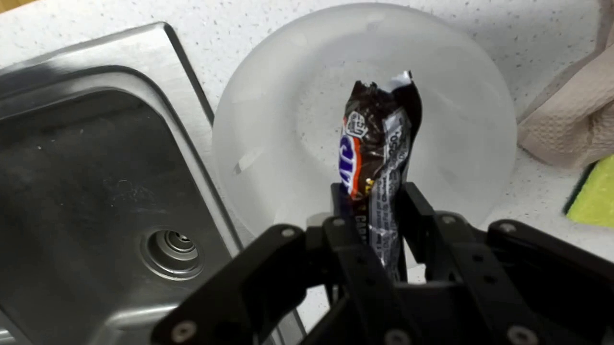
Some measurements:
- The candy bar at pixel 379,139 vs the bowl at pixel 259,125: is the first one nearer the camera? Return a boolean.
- true
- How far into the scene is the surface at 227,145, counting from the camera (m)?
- The surface at 227,145 sits about 0.273 m away.
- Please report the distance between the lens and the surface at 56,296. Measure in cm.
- 44.1 cm or so.
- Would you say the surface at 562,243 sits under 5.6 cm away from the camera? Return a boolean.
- false
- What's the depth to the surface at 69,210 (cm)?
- It's roughly 38.9 cm from the lens.
